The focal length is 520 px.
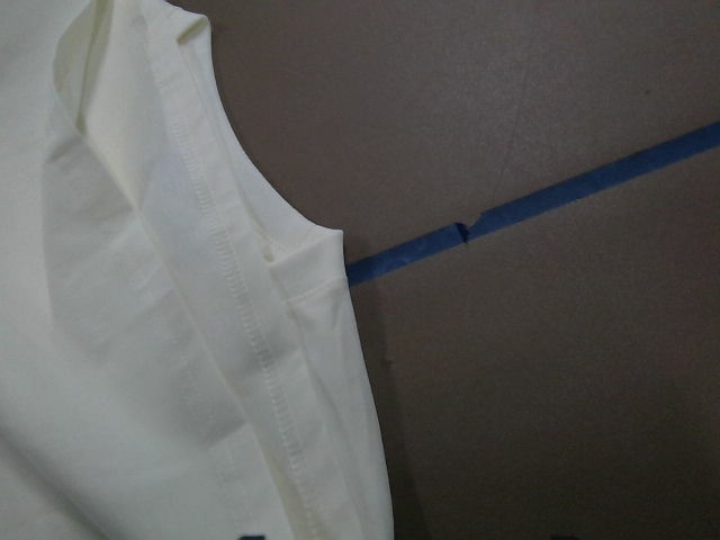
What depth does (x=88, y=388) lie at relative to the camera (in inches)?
9.05

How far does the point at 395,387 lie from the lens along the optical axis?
0.676 ft

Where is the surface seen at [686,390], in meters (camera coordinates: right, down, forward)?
(0.113, 0.043, 0.181)

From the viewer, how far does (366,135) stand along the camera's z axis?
24.8 cm

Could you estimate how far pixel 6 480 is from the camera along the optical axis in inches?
8.89

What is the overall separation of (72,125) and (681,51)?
313 mm

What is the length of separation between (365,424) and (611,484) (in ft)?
0.29

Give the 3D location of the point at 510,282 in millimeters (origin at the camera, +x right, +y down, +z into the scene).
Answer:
(59, 6, 208)

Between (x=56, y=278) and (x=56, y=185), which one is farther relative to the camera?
(x=56, y=185)

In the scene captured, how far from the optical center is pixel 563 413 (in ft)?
0.62

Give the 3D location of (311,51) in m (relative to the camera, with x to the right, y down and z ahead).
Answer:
(-0.026, -0.114, 0.274)

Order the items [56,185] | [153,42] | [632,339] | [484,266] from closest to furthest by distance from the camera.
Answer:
1. [632,339]
2. [484,266]
3. [56,185]
4. [153,42]

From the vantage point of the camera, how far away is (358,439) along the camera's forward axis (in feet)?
0.66

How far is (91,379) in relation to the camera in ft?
0.76

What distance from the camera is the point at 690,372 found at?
18.2 cm

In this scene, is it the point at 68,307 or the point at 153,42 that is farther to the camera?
the point at 153,42

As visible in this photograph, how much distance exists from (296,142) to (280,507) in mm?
164

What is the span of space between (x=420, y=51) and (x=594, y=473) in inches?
7.89

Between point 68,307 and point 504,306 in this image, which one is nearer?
point 504,306

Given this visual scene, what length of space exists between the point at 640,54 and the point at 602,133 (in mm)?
43

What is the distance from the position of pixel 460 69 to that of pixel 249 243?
129 mm

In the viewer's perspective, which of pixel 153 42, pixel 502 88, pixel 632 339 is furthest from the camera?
pixel 153 42

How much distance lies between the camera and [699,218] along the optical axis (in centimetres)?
19.8
